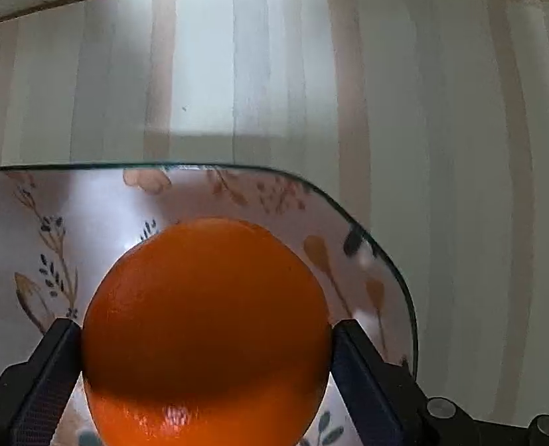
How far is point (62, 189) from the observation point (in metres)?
0.149

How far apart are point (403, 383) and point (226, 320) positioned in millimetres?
41

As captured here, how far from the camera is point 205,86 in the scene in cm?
17.1

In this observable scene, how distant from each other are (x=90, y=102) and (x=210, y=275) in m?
0.131

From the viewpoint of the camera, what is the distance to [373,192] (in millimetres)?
166

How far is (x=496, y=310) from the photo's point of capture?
0.161 metres

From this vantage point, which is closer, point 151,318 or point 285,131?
point 151,318

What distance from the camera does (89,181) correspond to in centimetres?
14.7

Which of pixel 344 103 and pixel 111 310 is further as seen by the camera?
pixel 344 103

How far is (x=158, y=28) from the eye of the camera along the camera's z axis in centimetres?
17.3

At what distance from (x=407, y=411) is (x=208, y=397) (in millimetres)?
42

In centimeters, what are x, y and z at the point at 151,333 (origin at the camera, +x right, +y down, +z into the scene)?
(-2.6, 2.4, 8.2)

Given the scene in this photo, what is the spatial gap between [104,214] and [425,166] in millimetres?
135

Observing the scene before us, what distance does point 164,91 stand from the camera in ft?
0.562

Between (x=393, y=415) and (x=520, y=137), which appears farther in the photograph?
(x=520, y=137)

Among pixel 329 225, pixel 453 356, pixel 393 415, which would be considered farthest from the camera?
pixel 453 356

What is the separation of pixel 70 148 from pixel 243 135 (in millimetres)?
82

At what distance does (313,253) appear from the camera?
5.76 inches

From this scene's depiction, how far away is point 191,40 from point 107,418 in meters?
0.157

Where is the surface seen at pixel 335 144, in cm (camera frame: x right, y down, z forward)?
(2.6, -3.2, 16.7)

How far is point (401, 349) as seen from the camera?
5.38 inches

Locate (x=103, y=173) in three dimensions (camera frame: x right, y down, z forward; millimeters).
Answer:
(-63, -19, 144)

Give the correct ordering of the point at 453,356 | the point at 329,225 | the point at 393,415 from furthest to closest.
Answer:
the point at 453,356 > the point at 329,225 > the point at 393,415
